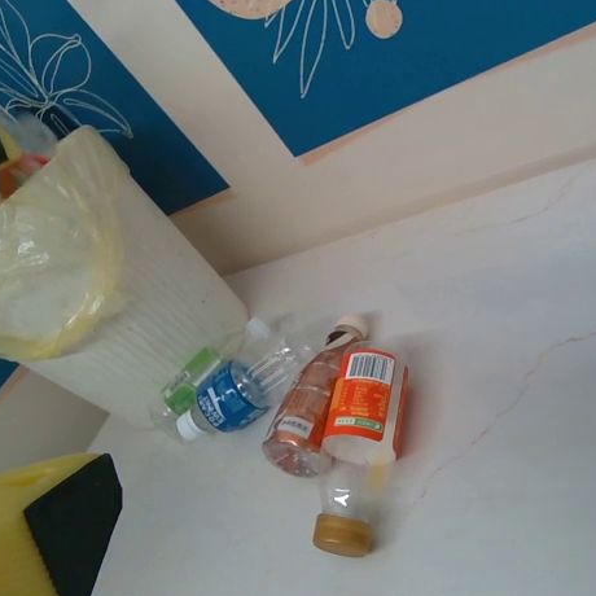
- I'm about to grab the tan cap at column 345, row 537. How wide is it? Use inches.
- approximately 1.1 inches
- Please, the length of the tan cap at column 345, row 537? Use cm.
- approximately 4.0 centimetres
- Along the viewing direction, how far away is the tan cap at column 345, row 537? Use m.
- approximately 0.340 metres
